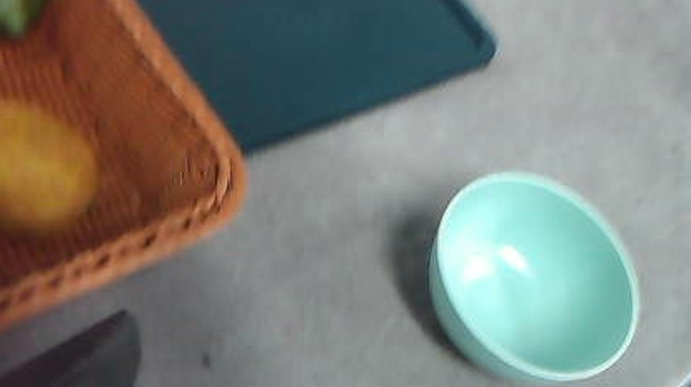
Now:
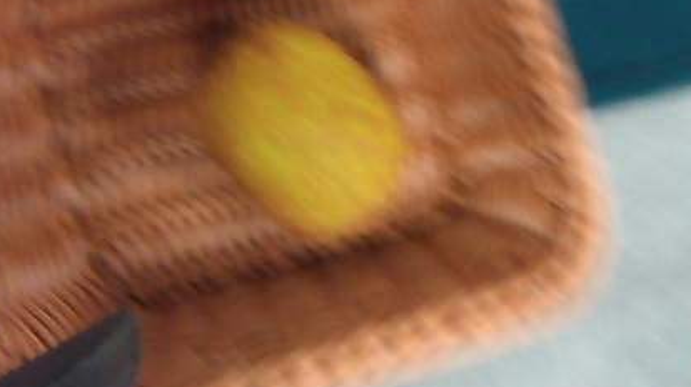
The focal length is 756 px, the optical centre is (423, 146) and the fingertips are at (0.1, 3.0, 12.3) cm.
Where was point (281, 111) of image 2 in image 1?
out of view
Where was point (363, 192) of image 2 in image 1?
[69, 188]
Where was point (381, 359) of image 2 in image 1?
[98, 272]
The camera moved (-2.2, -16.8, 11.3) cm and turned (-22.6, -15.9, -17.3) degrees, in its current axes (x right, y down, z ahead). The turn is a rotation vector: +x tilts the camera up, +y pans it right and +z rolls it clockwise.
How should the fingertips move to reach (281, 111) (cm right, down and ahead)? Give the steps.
In image 1: out of view, so can't triangulate
Depth ≈ 22.8 cm
Right of the camera = (x - centre x) × depth / focal length = (281 - 423) × 22.8 / 756 = -4.3 cm
Down from the camera = (y - centre y) × depth / focal length = (111 - 146) × 22.8 / 756 = -1.1 cm
From the fingertips = (right, down, depth) - fingertips = (-4.3, -1.1, 22.8) - (0.1, 3.0, 12.3) = (-4.4, -4.1, 10.5) cm
Between the fingers? no
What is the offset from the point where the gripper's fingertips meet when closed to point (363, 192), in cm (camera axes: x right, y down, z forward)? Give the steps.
In image 1: (69, 188)
Lens distortion: small
Corrected for the turn = (69, 188) rotated by (22.6, 15.9, 17.3) degrees = (331, -187)
Shift in y = -187 - 192 = -379 px
Pixels from centre = -187 - 146 = -333 px
Depth = (focal length × move down - pixels from centre × move ahead) / shift = (756 × (-16.8) - (-333) × 11.3) / (-379) = (-12700.8 - (-3762.9)) / (-379) = -8937.9 / (-379) = 23.6 cm
Right of the camera = (x - centre x) × depth / focal length = (363 - 423) × 23.6 / 756 = -1.9 cm
Down from the camera = (y - centre y) × depth / focal length = (192 - 146) × 23.6 / 756 = 1.4 cm
From the fingertips = (right, down, depth) - fingertips = (-1.9, 1.4, 23.6) - (0.1, 3.0, 12.3) = (-2.0, -1.6, 11.3) cm
Between the fingers? no
